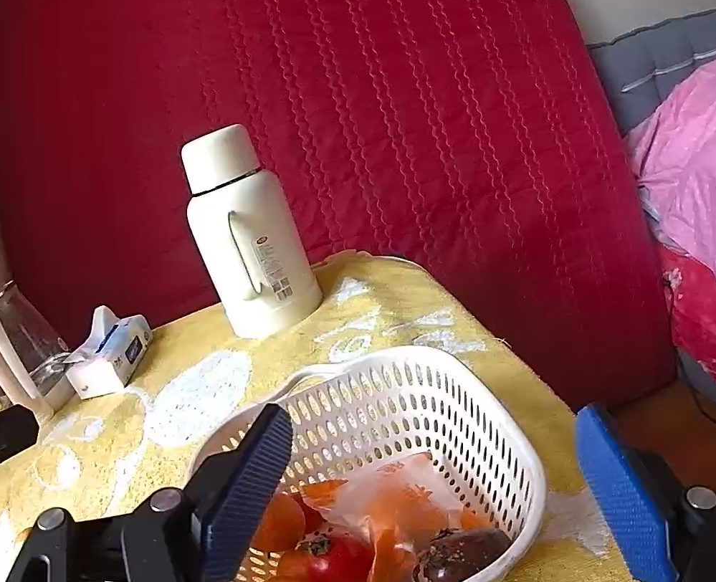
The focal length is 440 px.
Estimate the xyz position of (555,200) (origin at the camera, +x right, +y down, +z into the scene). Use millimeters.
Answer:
(477, -226, 989)

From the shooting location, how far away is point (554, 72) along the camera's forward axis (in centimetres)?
96.0

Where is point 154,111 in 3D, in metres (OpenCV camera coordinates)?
(-0.530, -0.445, 0.969)

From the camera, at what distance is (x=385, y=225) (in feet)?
3.320

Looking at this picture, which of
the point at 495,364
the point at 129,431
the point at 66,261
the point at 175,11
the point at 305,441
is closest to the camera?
the point at 305,441

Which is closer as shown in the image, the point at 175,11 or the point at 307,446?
the point at 307,446

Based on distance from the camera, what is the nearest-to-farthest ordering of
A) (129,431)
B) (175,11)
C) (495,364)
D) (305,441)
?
(305,441)
(495,364)
(129,431)
(175,11)

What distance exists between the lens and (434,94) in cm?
97.6

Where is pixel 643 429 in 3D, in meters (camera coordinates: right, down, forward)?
(0.751, 0.378, 0.956)

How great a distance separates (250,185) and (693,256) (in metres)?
1.085

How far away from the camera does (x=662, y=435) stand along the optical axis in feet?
2.964

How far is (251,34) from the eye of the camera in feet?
3.130

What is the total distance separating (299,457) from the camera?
0.866 feet

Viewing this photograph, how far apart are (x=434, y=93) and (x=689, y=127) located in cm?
77.3

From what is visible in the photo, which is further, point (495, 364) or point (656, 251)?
point (656, 251)

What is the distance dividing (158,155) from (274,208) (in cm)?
67.9

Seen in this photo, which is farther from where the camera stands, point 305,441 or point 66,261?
point 66,261

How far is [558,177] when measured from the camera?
3.227 ft

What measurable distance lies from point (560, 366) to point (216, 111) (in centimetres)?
107.8

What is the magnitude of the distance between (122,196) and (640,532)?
1.178 m

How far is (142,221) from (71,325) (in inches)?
14.68

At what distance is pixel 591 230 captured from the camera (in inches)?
39.09

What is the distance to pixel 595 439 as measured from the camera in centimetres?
9.2
